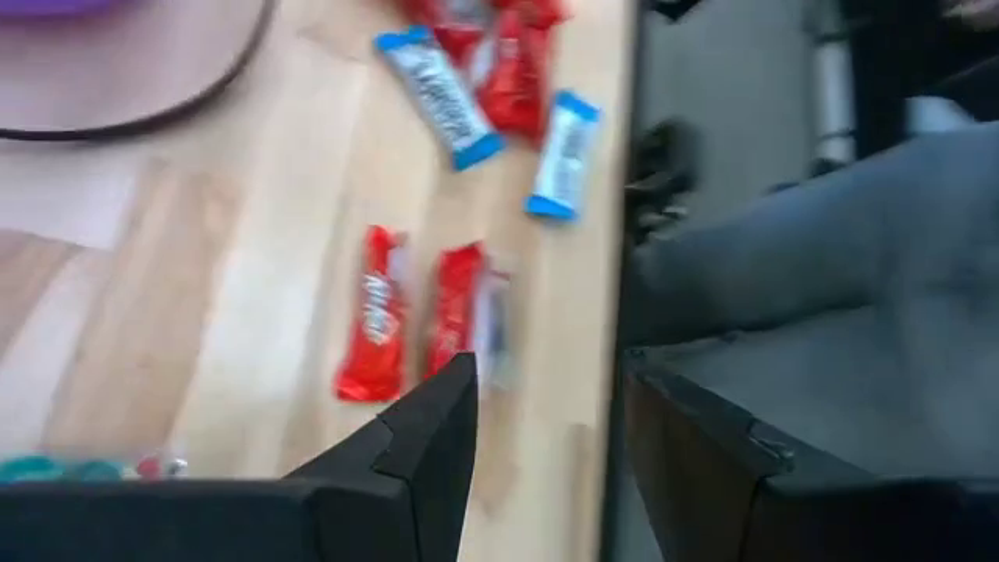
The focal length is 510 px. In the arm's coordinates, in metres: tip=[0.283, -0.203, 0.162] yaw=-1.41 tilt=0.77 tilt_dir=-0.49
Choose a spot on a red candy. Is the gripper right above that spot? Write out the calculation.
Red candy: pixel (369, 380)
Where the gripper would land: (354, 393)
Error right in the image ≈ 0.005 m
Error up in the image ≈ 0.006 m
Image right, in the arm's axes = (cos(yaw), sin(yaw)) = (cos(-1.41), sin(-1.41)) = (0.160, -0.987)
Image up, in the arm's axes = (-sin(yaw), cos(yaw)) = (0.987, 0.160)
Move = error right × image right + error up × image up = 0.005 × (0.160, -0.987) + 0.006 × (0.987, 0.160) = (0.007, -0.004) m
New position = tip + move = (0.283, -0.203) + (0.007, -0.004) = (0.290, -0.207) m
Distance to move = √(0.007² + (-0.004)²) = 0.008 m
Lined up (within 0.02 m)? 0.008 < 0.02, so yes
